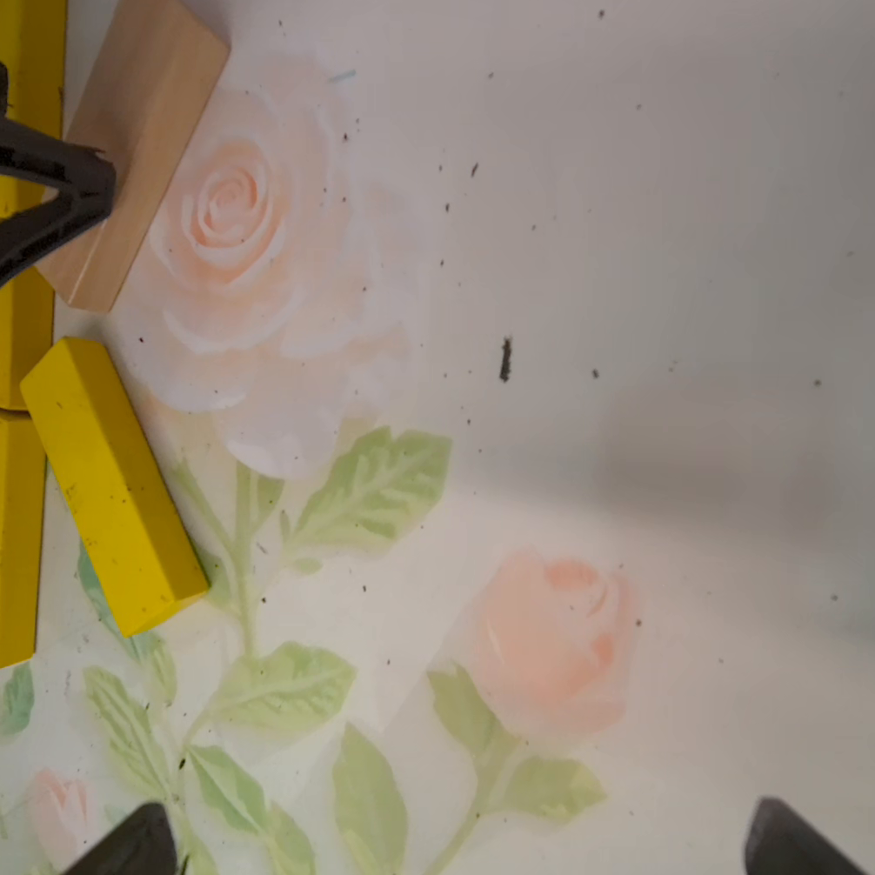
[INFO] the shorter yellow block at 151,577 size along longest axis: 94 mm.
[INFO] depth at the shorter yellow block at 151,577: 190 mm.
